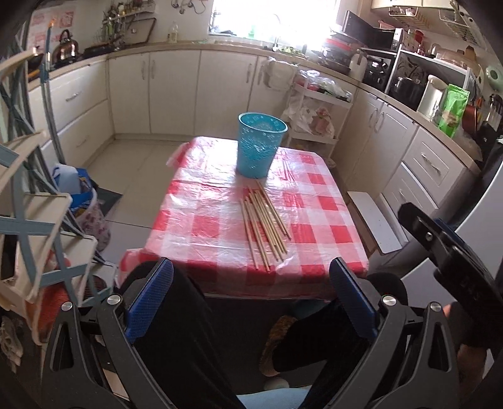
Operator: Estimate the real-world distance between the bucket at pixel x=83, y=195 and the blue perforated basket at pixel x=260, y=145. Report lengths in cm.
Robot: 64.4 centimetres
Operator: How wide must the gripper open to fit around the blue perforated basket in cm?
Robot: 11.0 centimetres
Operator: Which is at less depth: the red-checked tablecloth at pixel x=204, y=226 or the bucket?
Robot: the red-checked tablecloth
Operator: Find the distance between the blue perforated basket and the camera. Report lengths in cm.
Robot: 47.2 centimetres
